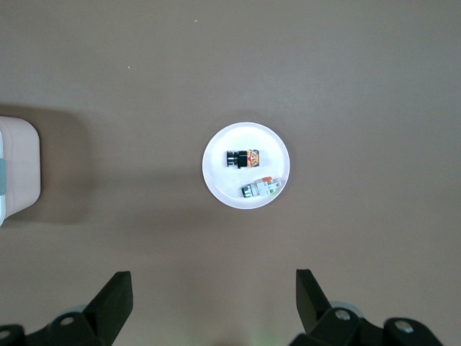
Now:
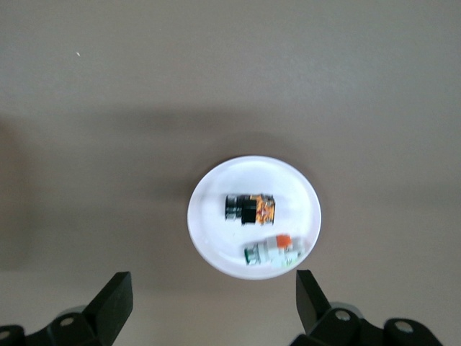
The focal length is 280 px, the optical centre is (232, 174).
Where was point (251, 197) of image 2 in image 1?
[243, 150]
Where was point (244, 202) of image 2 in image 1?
[239, 153]
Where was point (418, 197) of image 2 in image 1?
[350, 143]
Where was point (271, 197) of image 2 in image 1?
[257, 150]
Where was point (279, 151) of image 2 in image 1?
[259, 120]
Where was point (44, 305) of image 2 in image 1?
[98, 249]
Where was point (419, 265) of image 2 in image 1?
[360, 191]
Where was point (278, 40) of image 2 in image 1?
[252, 51]
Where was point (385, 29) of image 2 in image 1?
[314, 42]
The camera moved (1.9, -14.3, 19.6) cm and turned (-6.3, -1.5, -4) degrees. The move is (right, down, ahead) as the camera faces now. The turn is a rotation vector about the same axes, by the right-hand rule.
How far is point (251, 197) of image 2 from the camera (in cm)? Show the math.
Same point in image 1: (243, 150)
Lens distortion: small
With the camera's turn undone = (243, 150) rotated by (6.3, 1.5, 4) degrees = (253, 120)
Parallax in y = 120 − 197 = -77 px
Pixels from centre = 120 − 174 = -54 px
Depth = (focal length × move down − pixels from centre × move ahead) / parallax = (280 × (-14.3) − (-54) × 19.6) / (-77) = (-4004 − (-1058.4)) / (-77) = -2945.6 / (-77) = 38.3 cm
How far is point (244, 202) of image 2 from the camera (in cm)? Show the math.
Same point in image 1: (239, 153)
Lens distortion: small
With the camera's turn undone = (239, 153) rotated by (6.3, 1.5, 4) degrees = (249, 122)
Parallax in y = 122 − 202 = -80 px
Pixels from centre = 122 − 174 = -52 px
Depth = (focal length × move down − pixels from centre × move ahead) / parallax = (280 × (-14.3) − (-52) × 19.6) / (-80) = (-4004 − (-1019.2)) / (-80) = -2984.8 / (-80) = 37.3 cm
